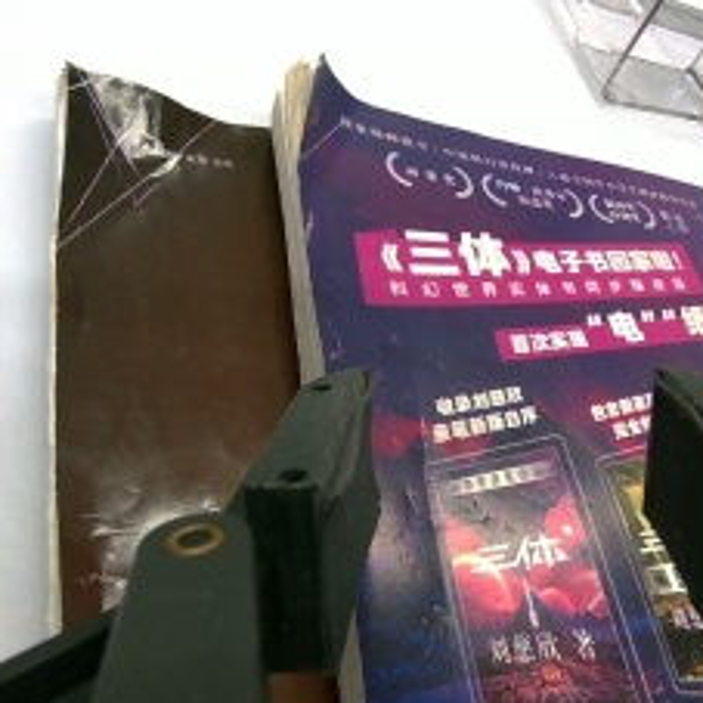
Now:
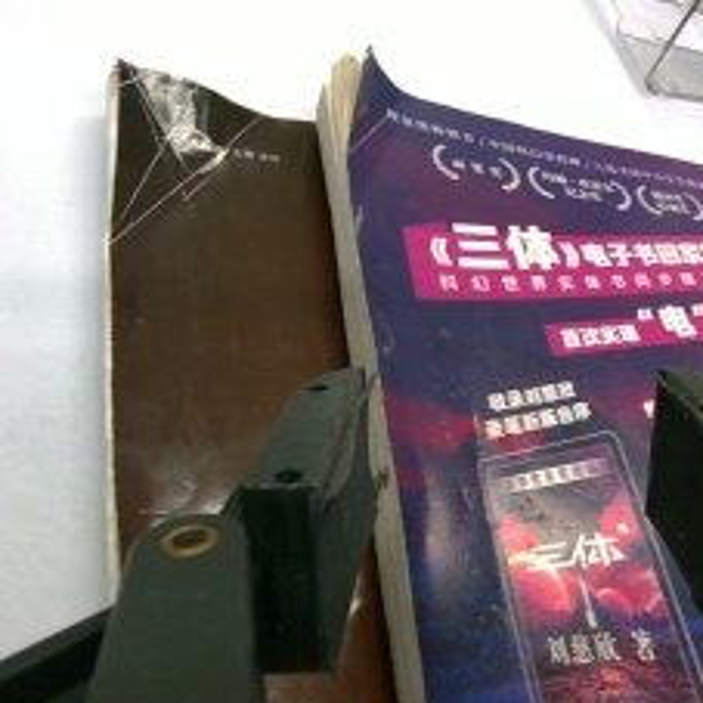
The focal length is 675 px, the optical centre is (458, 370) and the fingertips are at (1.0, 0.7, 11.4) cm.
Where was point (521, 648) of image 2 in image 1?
[463, 648]
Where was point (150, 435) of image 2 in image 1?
[94, 439]
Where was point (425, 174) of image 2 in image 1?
[378, 182]
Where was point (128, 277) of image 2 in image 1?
[75, 281]
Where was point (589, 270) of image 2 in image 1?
[540, 277]
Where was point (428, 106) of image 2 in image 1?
[383, 114]
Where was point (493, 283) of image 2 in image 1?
[444, 289]
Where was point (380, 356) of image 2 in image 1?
[327, 362]
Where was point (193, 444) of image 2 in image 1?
[139, 448]
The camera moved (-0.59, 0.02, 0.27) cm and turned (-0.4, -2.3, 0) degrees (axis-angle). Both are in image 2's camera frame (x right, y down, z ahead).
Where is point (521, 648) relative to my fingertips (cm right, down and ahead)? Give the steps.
Match in image 1: (463, 648)
Lens distortion: small
Corrected for the turn = (463, 648) rotated by (0.4, 2.3, 0) degrees = (490, 643)
Shift in x = 490 − 521 = -31 px
Pixels from centre = 490 − 458 = 32 px
Depth = (focal length × move right − pixels from centre × move ahead) ÷ shift = (675 × (-0.59) − 32 × 0.27) ÷ (-31) = (-398.25 − 8.64) ÷ (-31) = -406.89 ÷ (-31) = 13.1 cm
Right of the camera = (x − centre x) × depth ÷ focal length = (521 − 458) × 13.1 ÷ 675 = 1.2 cm
Down from the camera = (y − centre y) × depth ÷ focal length = (648 − 370) × 13.1 ÷ 675 = 5.4 cm
Offset = (right, down, depth) − fingertips = (1.2, 5.4, 13.1) − (1.0, 0.7, 11.4) = (0.2, 4.7, 1.7) cm
Between the fingers? no
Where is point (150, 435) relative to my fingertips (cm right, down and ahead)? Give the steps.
Match in image 1: (94, 439)
Lens distortion: small
Corrected for the turn = (94, 439) rotated by (0.4, 2.3, 0) degrees = (128, 433)
Shift in x = 128 − 150 = -22 px
Pixels from centre = 128 − 458 = -330 px
Depth = (focal length × move right − pixels from centre × move ahead) ÷ shift = (675 × (-0.59) − (-330) × 0.27) ÷ (-22) = (-398.25 − (-89.1)) ÷ (-22) = -309.15 ÷ (-22) = 14.1 cm
Right of the camera = (x − centre x) × depth ÷ focal length = (150 − 458) × 14.1 ÷ 675 = -6.4 cm
Down from the camera = (y − centre y) × depth ÷ focal length = (435 − 370) × 14.1 ÷ 675 = 1.4 cm
Offset = (right, down, depth) − fingertips = (-6.4, 1.4, 14.1) − (1.0, 0.7, 11.4) = (-7.4, 0.7, 2.7) cm
Between the fingers? no
